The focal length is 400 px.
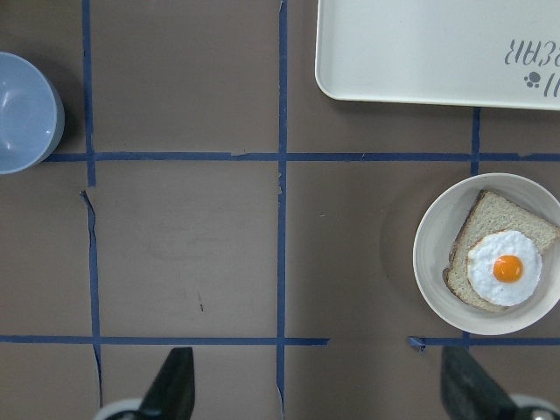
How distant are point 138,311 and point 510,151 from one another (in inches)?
20.30

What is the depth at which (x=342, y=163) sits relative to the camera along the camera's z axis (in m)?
0.508

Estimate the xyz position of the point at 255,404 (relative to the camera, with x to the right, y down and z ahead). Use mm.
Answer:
(-38, 260, 538)

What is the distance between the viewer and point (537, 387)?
534 millimetres

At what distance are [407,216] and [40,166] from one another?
1.535ft

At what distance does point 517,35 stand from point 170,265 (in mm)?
517

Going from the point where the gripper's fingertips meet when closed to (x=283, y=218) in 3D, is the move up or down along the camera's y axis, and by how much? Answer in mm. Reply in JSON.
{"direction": "up", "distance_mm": 47}

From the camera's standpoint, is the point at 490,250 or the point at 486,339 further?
the point at 486,339

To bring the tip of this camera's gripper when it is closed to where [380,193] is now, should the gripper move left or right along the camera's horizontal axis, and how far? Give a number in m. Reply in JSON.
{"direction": "right", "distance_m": 0.110}

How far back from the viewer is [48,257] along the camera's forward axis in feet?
1.707

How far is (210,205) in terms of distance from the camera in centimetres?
51.3

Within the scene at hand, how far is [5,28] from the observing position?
19.46 inches

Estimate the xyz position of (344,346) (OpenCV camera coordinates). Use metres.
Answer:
(0.079, 0.180, 0.530)

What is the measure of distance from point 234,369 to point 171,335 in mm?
94

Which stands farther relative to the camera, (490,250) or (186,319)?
(186,319)

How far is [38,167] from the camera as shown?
510mm

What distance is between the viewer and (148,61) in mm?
497

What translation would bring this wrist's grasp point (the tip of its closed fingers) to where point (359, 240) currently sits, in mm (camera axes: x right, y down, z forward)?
(84, -19, 356)

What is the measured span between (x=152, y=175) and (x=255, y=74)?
179mm

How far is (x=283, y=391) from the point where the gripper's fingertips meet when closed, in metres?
0.418

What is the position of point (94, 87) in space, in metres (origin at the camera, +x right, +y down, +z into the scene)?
(-0.234, -0.150, 0.500)

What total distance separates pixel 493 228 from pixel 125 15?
519mm

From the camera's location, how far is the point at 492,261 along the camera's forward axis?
49.0 cm

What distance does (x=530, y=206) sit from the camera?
0.502 m
